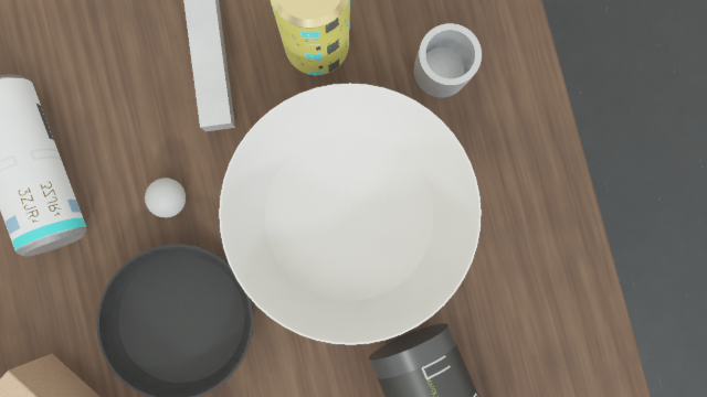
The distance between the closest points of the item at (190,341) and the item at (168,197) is 2.3 cm.
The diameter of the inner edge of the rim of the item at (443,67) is 3.8 cm.
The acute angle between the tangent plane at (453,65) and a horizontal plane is 0°.
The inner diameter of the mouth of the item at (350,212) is 18.2 cm.
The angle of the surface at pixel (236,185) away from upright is 12°.
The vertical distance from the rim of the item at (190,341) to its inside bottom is 2.2 cm.
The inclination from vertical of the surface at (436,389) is 83°.
